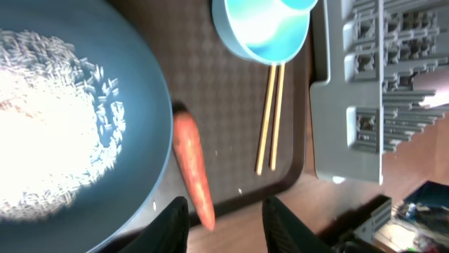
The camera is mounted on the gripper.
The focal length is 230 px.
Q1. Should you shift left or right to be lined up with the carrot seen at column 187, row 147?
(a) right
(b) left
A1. b

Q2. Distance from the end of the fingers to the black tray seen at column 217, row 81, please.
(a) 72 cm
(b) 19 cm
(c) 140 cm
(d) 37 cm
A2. b

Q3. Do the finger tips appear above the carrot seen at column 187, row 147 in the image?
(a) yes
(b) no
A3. b

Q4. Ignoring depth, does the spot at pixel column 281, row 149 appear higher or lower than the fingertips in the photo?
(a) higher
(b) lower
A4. a

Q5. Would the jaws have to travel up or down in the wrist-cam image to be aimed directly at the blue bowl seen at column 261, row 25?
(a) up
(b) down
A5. a

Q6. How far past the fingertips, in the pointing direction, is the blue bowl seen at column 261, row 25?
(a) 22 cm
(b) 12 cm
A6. a

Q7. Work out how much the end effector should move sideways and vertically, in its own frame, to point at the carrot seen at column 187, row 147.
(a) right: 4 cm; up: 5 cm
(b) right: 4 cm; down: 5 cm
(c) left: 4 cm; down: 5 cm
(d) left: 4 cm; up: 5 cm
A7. c

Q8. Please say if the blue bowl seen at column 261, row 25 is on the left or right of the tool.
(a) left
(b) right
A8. b

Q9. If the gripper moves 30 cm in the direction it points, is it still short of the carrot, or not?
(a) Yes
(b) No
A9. b

